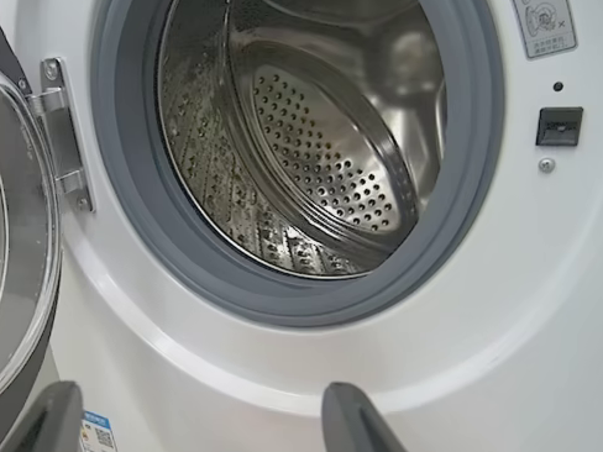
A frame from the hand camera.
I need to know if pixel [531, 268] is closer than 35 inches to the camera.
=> Yep.
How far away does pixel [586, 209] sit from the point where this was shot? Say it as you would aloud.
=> Sixteen inches.
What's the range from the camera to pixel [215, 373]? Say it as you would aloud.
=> Twenty-three inches.
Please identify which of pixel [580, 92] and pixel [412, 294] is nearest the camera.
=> Pixel [580, 92].
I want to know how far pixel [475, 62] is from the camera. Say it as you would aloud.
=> Sixteen inches.
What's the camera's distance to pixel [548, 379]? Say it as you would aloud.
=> Seventeen inches.
